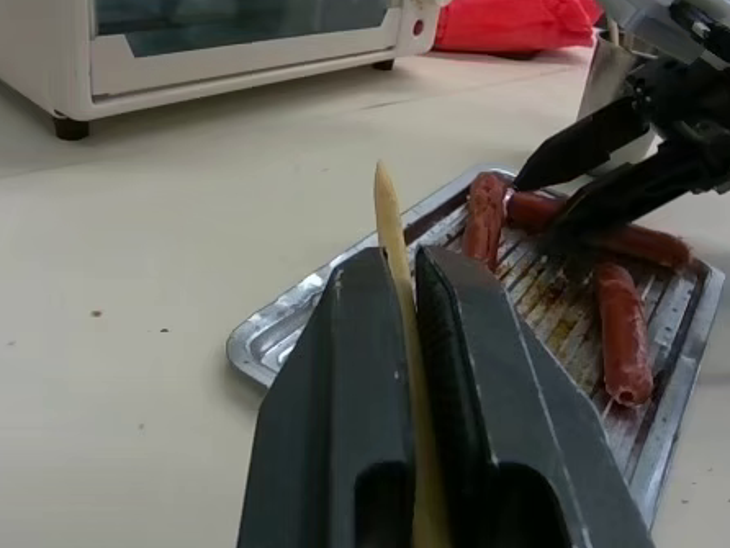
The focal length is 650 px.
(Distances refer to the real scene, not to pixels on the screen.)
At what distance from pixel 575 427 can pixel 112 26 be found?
1.080 feet

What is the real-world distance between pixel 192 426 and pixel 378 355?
14.6cm

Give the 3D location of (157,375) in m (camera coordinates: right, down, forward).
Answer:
(-0.069, 0.033, 0.215)

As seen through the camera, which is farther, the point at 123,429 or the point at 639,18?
the point at 639,18

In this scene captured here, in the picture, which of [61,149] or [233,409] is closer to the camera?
[233,409]

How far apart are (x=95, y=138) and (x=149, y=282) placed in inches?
5.66

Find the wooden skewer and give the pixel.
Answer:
[395, 264]

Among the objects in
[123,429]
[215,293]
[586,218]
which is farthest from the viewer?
[586,218]

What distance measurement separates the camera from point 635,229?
32.7cm

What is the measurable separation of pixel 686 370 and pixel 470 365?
0.740ft

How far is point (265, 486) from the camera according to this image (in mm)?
62

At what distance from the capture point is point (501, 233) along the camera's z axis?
1.064ft

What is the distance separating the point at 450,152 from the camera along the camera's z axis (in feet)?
1.360

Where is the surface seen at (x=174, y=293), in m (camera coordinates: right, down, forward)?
(-0.074, 0.007, 0.252)

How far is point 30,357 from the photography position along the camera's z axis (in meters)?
0.215

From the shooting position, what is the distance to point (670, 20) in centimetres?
27.5

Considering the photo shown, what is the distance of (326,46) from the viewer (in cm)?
44.6

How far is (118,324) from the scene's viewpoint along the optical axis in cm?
23.3
